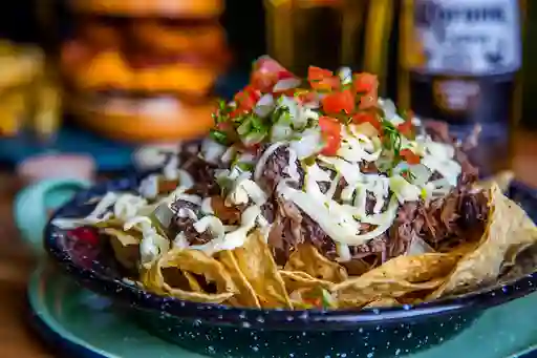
> For this image, determine the depth of the crispy fried chip seen at (395, 278).
531 millimetres
> For this image, determine the depth of the diced tomato seen at (267, 74).
612 millimetres
> For this image, determine the depth of the shredded beef seen at (302, 229).
543 millimetres
> For this image, determine the depth of the point at (98, 240).
598 millimetres
> For this image, determine the depth of the point at (367, 292).
528 millimetres
> For this image, determine the depth of the point at (290, 224).
542 millimetres
> What's the z-distance of the point at (410, 285) from the camera?
530 millimetres
> What distance is there between the crispy fried chip seen at (395, 278) and the shredded beef seen at (302, 229)?
43 millimetres
